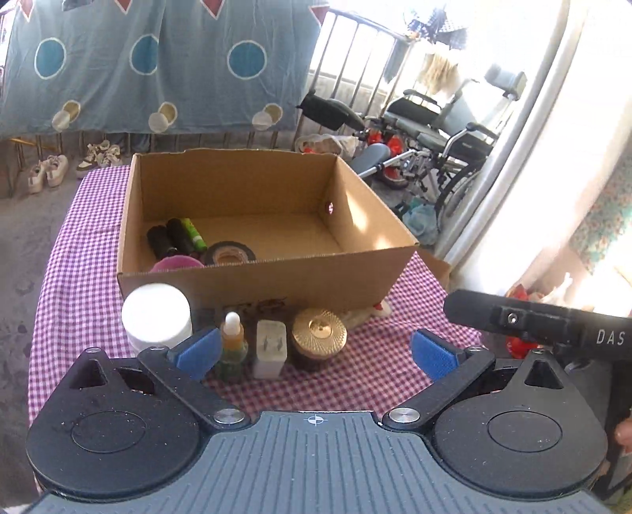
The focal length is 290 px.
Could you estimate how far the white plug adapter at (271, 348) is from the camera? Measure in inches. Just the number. 9.6
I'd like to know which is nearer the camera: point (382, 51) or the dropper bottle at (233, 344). dropper bottle at (233, 344)
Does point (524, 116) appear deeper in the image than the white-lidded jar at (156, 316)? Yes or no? Yes
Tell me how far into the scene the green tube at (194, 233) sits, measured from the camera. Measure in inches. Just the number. 14.0
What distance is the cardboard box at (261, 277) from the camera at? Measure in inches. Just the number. 9.5
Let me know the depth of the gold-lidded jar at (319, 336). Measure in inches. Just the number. 10.6
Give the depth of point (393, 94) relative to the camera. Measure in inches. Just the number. 65.1
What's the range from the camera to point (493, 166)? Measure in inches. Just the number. 39.2
